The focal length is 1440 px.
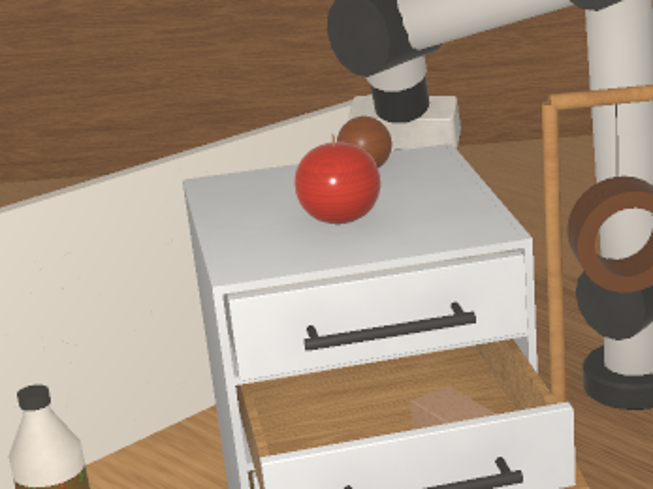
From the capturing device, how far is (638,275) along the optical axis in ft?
4.877

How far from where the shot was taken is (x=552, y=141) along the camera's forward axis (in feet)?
4.814

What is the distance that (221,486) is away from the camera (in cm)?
164.9

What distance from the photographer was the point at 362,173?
1331 mm

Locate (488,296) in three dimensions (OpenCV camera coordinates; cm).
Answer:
(14.5, 4.6, 129.2)

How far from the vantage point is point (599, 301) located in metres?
1.694

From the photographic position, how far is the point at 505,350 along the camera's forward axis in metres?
1.365

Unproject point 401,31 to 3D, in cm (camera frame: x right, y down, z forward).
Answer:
(8.8, -24.7, 169.1)

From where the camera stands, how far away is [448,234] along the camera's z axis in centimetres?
132.0

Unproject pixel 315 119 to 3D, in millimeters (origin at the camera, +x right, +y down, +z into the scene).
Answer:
(-16, -186, 2187)

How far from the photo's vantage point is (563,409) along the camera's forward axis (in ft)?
3.926

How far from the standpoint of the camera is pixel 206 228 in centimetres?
138.8
